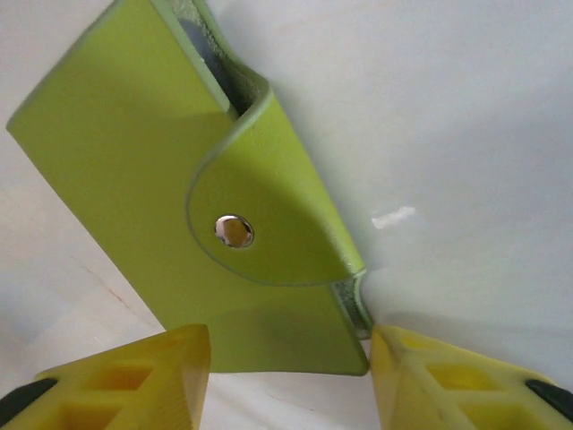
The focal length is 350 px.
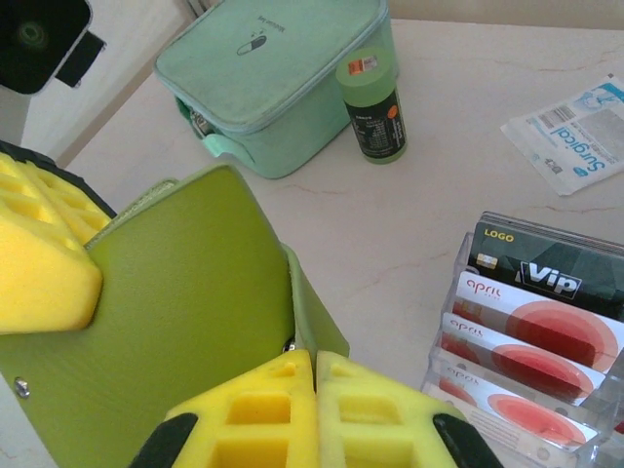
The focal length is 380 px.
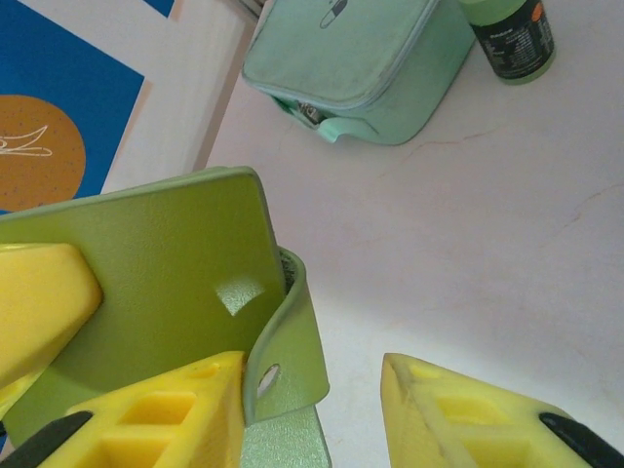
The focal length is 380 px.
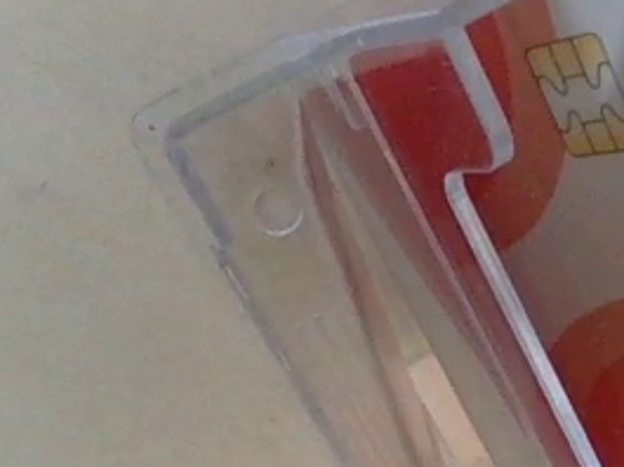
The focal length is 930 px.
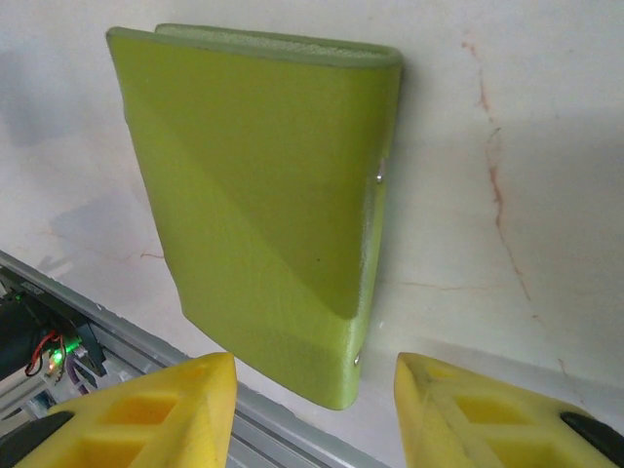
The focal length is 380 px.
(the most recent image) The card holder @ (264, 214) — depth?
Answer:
9.5 cm.
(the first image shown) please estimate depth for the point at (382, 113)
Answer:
7.4 cm.
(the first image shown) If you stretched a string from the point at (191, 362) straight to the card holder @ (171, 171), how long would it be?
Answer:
4.6 cm.
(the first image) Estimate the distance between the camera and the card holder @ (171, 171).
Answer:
8.8 cm.
